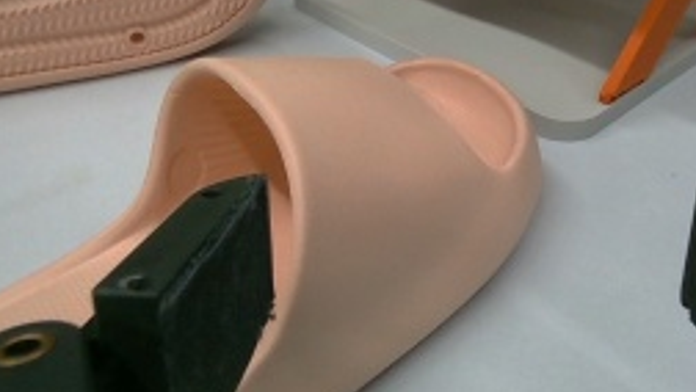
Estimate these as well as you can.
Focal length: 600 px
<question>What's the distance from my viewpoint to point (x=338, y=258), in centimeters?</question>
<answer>16.0 cm.</answer>
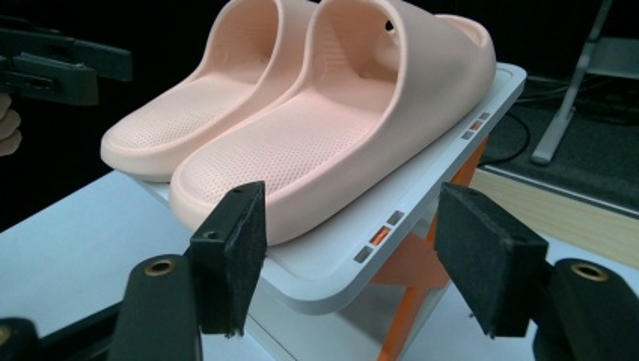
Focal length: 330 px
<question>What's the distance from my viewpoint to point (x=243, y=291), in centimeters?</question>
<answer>7.7 cm.</answer>
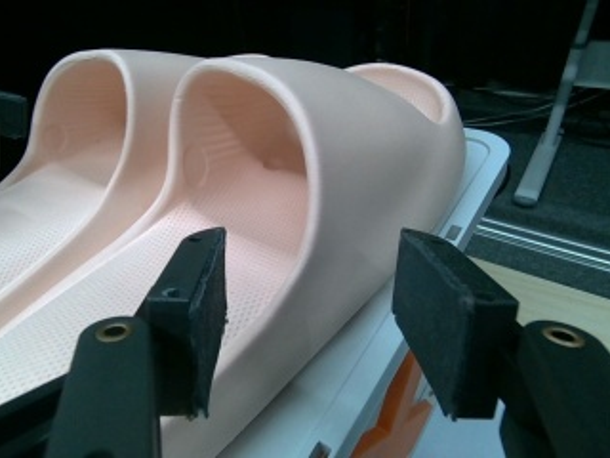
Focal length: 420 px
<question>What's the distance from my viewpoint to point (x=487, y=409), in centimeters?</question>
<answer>7.6 cm.</answer>
